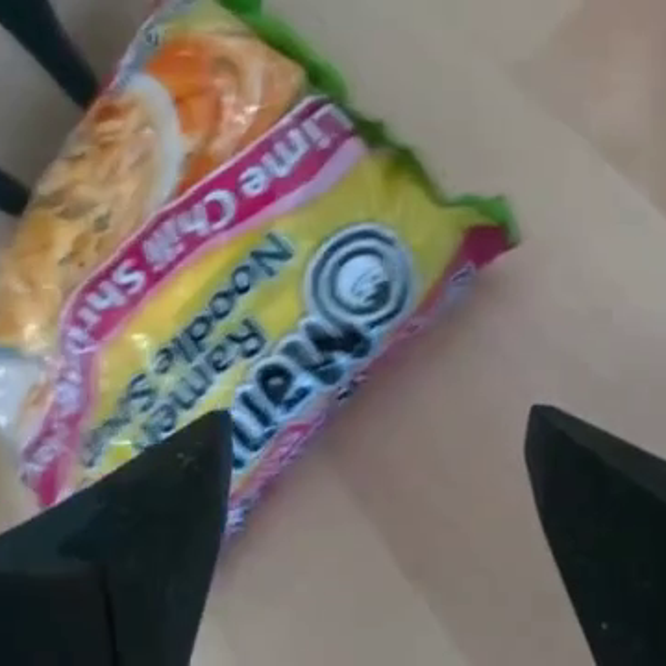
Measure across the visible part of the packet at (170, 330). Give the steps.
Real span: about 11.7 cm
Opposite edges: (37, 496), (350, 107)
Span in pixels = sqrt((350 - 37)^2 + (496 - 107)^2) = 499 px
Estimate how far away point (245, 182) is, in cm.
12.8
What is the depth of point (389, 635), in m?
0.136
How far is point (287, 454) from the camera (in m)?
0.128
